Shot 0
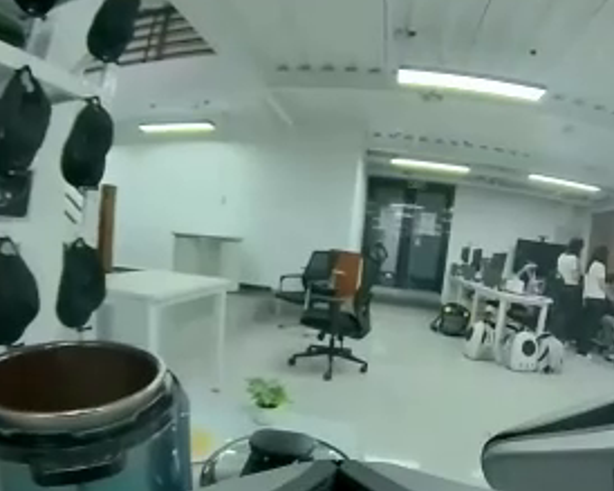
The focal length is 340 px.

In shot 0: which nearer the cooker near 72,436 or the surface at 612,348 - the cooker near 72,436
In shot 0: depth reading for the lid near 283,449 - 0.42 meters
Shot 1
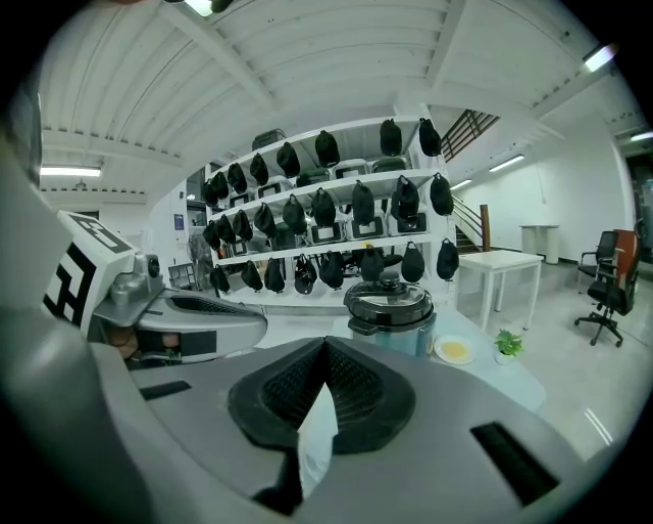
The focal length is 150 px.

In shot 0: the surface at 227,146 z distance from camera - 4.76 meters
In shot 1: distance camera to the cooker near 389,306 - 0.35 meters
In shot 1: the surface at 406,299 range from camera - 0.36 meters
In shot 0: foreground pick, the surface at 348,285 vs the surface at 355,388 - the surface at 355,388
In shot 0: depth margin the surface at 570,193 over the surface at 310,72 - 1.17 meters
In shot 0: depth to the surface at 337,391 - 2.32 meters
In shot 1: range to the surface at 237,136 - 1.65 meters
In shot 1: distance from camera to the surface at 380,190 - 1.15 meters
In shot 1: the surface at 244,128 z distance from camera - 1.54 meters
